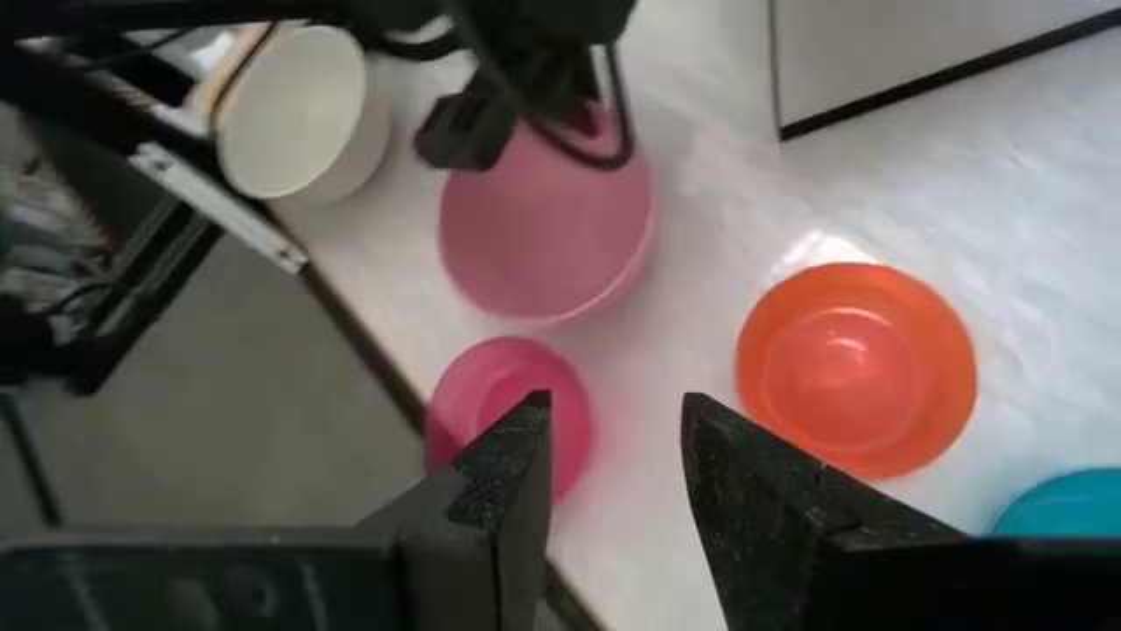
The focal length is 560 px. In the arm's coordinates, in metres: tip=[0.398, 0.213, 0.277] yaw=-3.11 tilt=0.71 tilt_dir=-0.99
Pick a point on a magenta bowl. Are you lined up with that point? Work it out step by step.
Magenta bowl: at (498, 379)
Spot straight below the gripper: (761, 437)
Error right in the picture ≈ -0.184 m
Error up in the picture ≈ 0.044 m
Picture right, in the arm's axes = (cos(yaw), sin(yaw)) = (cos(-3.11), sin(-3.11)) = (-1.000, -0.032)
Picture up, in the arm's axes = (-sin(yaw), cos(yaw)) = (0.032, -1.000)
Move = error right * picture right + error up * picture up = -0.184 * (-1.000, -0.032) + 0.044 * (0.032, -1.000) = (0.185, -0.038) m
Target = tip + move = (0.398, 0.213) + (0.185, -0.038) = (0.583, 0.175) m
Distance to move = sqrt(0.185^2 + (-0.038)^2) = 0.189 m
Lined up (within 0.02 m)? 0.189 >= 0.02, so no
